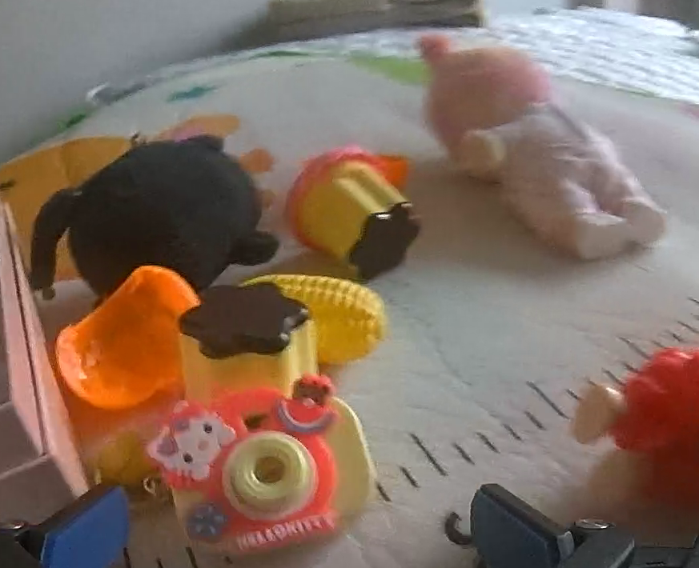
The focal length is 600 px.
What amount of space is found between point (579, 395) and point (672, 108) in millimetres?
448

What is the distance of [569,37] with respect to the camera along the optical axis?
37.53 inches

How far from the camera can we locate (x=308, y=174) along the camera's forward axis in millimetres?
275

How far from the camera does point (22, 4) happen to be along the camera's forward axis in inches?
32.26

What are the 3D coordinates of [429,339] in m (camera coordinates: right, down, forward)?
(0.031, 0.021, 0.231)

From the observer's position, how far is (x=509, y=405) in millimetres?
198

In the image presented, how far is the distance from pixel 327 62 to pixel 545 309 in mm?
368

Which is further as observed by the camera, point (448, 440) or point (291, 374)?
point (448, 440)

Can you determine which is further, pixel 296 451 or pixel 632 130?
pixel 632 130

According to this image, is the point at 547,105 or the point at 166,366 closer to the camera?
the point at 166,366

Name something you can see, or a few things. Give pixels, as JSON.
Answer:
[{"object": "pink box", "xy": [20, 330]}]

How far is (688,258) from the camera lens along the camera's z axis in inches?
10.71

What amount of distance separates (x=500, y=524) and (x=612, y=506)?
0.235 feet

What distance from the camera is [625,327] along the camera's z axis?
9.02 inches

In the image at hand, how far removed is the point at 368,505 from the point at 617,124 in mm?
400

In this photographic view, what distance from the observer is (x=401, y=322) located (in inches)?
9.48

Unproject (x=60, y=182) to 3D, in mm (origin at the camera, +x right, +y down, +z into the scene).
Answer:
(-193, -72, 370)

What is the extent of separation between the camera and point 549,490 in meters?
0.17
